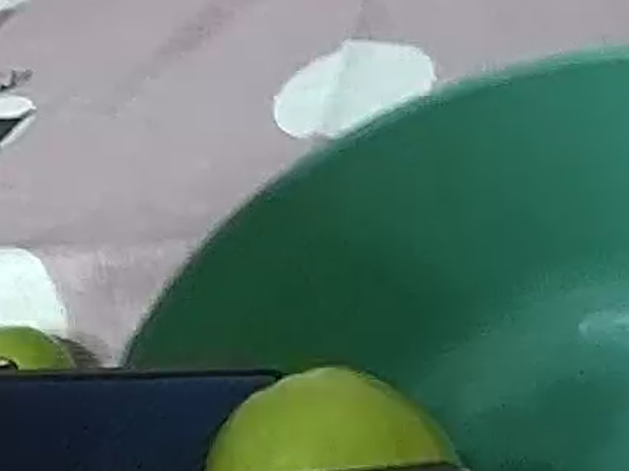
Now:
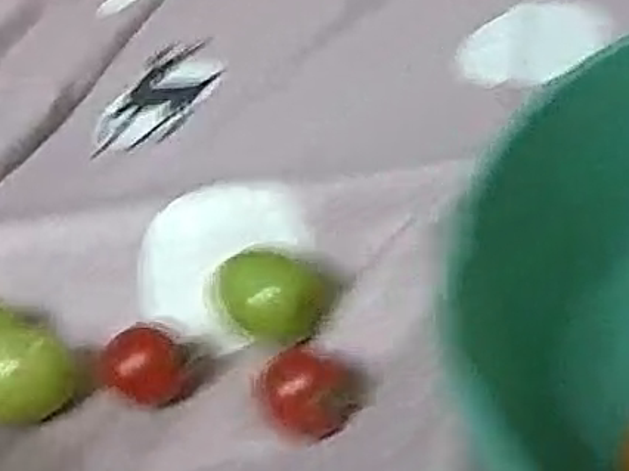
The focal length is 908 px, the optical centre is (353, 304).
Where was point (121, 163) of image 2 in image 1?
out of view
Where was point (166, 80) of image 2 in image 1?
out of view
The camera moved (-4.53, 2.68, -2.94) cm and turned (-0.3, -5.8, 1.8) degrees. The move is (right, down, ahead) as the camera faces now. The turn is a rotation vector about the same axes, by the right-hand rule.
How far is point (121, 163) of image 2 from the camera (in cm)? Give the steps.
Same point in image 1: out of view, so can't triangulate
Depth ~ 42.5 cm
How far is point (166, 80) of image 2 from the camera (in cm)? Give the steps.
Same point in image 1: out of view, so can't triangulate
Depth ~ 48.2 cm
